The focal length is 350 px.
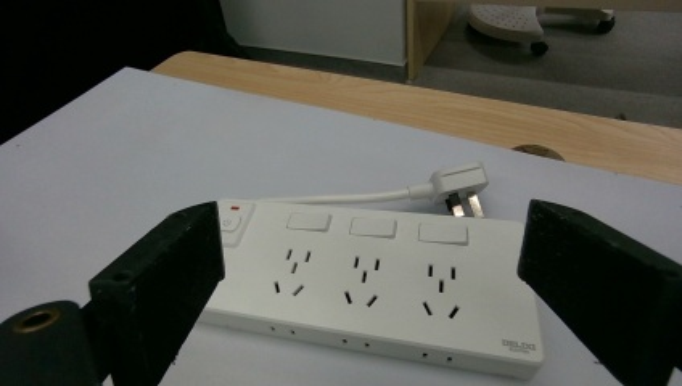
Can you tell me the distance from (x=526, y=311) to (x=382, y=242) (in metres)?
0.086

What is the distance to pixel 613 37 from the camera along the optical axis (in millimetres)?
1487

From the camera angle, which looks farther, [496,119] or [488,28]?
[488,28]

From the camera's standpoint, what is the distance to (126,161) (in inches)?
14.11

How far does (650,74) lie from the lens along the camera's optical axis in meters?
1.284

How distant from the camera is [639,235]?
22.5 centimetres

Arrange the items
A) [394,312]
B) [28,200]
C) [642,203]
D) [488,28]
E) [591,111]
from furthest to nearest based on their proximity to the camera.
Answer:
[488,28] → [591,111] → [28,200] → [642,203] → [394,312]

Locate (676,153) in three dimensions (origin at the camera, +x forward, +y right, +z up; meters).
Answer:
(0.291, 0.281, 0.033)

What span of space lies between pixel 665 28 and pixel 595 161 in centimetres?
178.2

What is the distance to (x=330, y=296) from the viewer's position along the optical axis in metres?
0.201

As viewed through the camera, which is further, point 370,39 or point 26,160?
point 370,39

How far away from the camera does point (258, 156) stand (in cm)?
33.3

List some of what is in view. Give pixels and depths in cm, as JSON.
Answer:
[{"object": "white plug", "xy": [459, 187], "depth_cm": 23.4}, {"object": "strip", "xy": [370, 282], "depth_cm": 20.3}]

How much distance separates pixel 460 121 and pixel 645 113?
3.990 feet

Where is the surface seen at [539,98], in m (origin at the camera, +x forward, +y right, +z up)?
(1.285, 0.737, 0.347)

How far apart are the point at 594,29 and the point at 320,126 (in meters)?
1.795

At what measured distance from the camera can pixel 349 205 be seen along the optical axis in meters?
0.274

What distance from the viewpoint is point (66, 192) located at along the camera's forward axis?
33.9 centimetres
